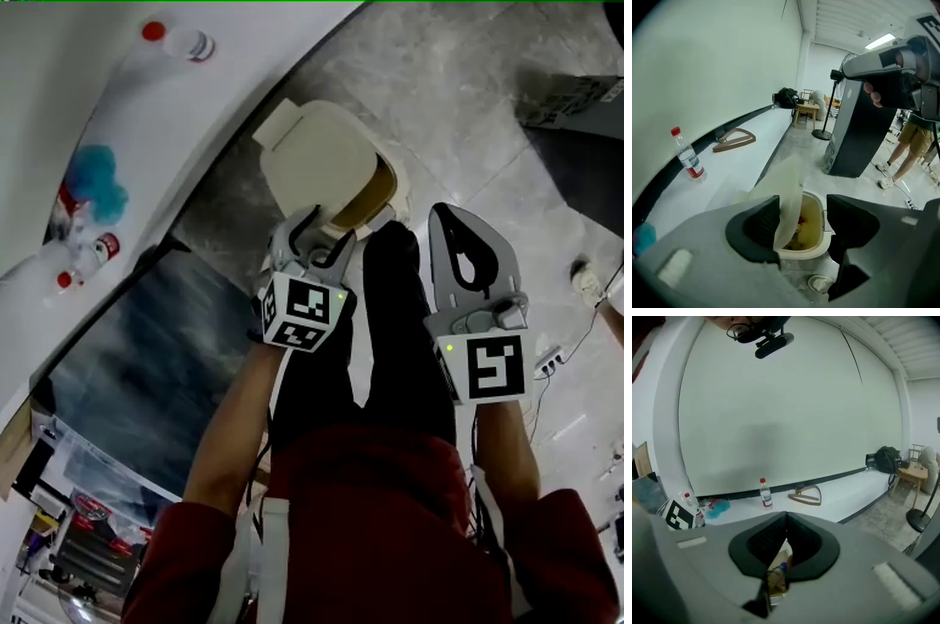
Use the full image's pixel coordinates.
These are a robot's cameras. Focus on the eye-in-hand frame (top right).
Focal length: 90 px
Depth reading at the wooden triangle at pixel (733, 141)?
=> 52.8 cm
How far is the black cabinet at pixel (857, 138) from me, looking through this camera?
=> 55.6 cm
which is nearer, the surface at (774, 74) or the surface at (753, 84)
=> the surface at (753, 84)
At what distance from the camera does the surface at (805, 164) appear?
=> 100.6 cm
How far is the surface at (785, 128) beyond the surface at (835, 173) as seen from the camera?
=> 52.6 cm
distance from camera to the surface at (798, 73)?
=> 200.3 cm
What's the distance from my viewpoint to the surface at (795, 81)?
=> 212.4 cm
